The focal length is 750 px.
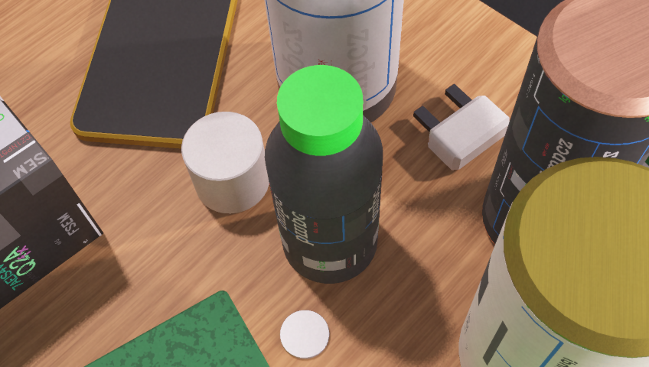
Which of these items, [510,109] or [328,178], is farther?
[510,109]

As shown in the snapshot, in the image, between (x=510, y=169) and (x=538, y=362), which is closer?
(x=538, y=362)

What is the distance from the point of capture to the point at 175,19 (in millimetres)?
422

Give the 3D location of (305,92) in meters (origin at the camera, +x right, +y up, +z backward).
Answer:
(-0.007, 0.032, -0.261)

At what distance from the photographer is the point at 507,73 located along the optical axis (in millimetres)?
406

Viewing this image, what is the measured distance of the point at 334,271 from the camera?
33.8cm

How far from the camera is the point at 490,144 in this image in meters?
0.379

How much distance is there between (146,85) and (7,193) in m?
0.120

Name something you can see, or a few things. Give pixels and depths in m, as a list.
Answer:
- plug (464, 128): 0.372 m
- bottle (325, 175): 0.271 m

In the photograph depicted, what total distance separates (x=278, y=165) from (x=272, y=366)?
0.103m

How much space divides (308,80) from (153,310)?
147mm

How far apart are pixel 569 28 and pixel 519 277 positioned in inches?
3.42

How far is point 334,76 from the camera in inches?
10.41

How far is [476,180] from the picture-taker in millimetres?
375

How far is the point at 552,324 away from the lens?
216mm

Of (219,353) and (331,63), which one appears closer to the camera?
(219,353)

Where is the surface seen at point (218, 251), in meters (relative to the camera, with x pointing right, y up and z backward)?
(-0.051, -0.033, -0.361)

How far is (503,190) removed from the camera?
31.7 cm
